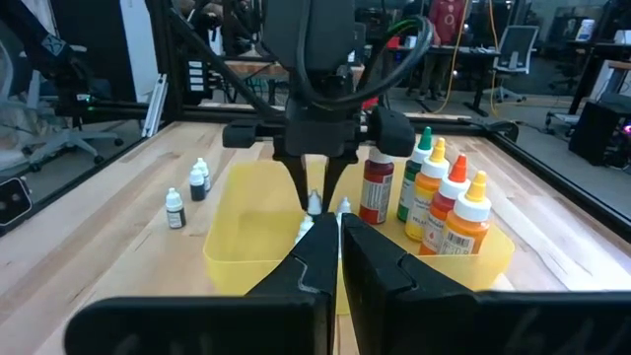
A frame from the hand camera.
The forward distance from the fingertips along the approach axis to the yellow tray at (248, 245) is 0.21 meters.
The fingertips would draw level with the red bottle at (378, 166) after a forward move of 0.25 meters.
Measured against the claw, the yellow tray lies left.
In the tool frame, the up-or-down offset from the tool line to the yellow tray is 0.14 meters down.
